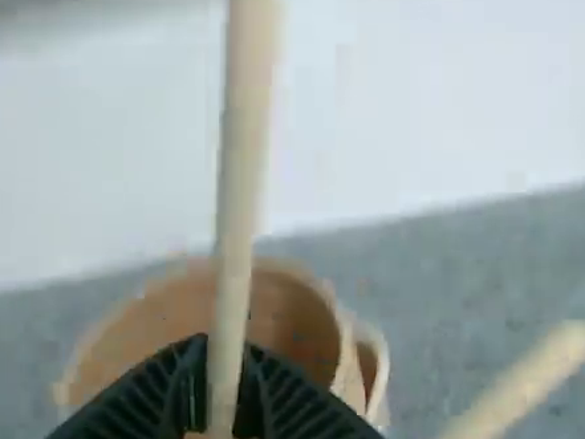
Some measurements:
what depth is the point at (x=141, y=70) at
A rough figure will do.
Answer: Around 41cm
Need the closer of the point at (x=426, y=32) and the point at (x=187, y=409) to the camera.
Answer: The point at (x=187, y=409)
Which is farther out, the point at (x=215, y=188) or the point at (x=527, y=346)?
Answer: The point at (x=215, y=188)
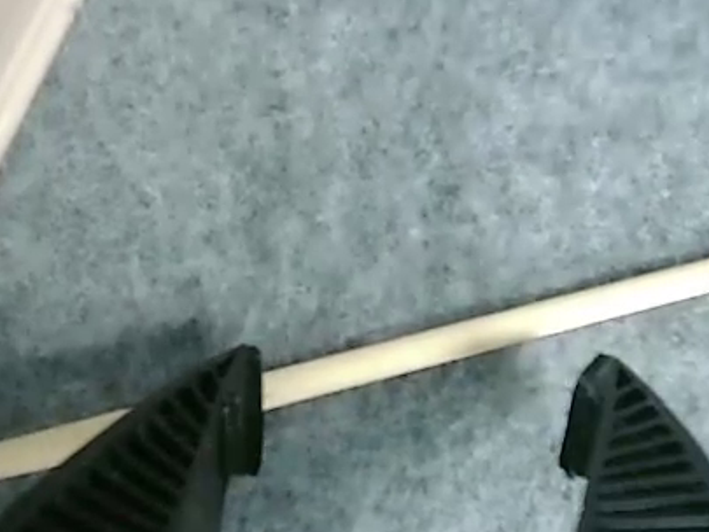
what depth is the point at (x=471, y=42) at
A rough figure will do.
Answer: Around 14cm
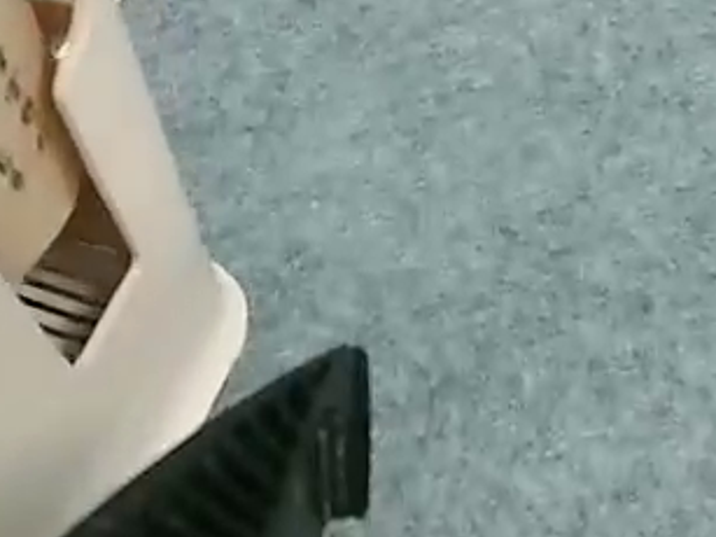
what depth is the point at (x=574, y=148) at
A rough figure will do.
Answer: Around 27cm
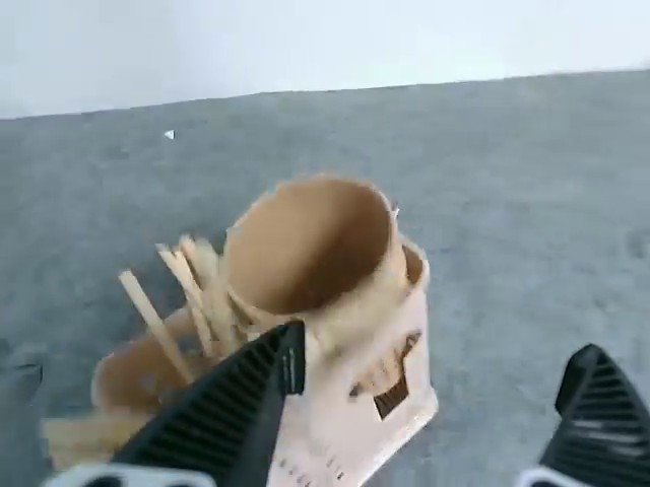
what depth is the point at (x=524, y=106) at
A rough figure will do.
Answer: Around 45cm
